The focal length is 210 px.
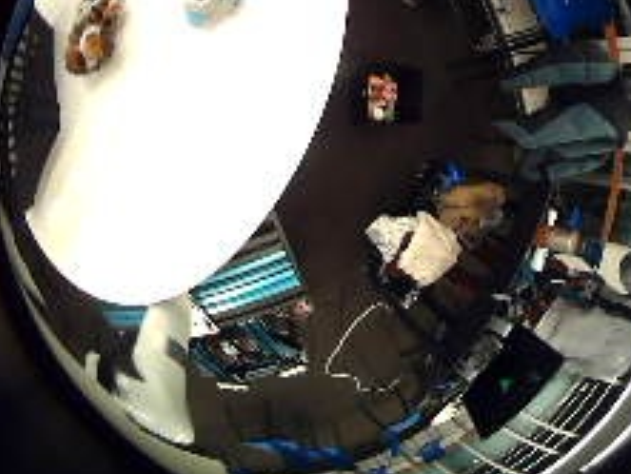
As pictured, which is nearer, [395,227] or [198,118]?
[198,118]

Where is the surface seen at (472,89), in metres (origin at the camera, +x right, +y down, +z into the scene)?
(1.147, -1.010, 1.030)

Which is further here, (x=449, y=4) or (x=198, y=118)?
(x=449, y=4)

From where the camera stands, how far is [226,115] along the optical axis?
282 mm

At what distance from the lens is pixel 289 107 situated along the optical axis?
29.0cm

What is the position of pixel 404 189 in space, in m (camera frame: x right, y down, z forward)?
(0.537, -0.266, 1.238)

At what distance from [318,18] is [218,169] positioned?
11.32 inches

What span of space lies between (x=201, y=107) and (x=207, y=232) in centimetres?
19.1

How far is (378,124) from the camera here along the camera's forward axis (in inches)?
40.29

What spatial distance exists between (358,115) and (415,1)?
2.961 ft

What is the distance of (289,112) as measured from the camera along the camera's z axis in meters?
0.294

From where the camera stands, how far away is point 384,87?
34.68 inches

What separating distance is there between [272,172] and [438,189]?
1.009 m

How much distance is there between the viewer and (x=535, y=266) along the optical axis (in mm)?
680

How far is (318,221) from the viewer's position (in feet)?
3.953

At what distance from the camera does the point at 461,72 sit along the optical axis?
0.954 m

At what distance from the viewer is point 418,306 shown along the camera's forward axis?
6.135 feet

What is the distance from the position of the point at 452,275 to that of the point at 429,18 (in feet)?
6.060

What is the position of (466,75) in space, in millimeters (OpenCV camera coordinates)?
(1074, -1095, 971)

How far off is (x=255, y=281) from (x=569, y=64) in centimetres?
137.3

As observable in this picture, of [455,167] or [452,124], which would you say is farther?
[452,124]
